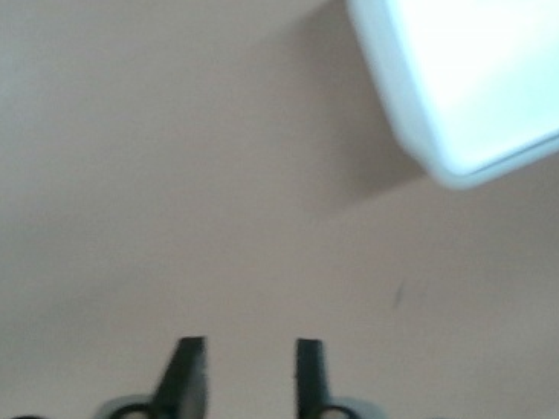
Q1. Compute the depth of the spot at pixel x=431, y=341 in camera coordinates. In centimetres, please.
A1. 54.6 centimetres

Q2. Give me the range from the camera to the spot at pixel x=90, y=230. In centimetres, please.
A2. 49.5 centimetres

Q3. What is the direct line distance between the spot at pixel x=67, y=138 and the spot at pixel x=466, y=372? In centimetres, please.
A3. 41.1 centimetres

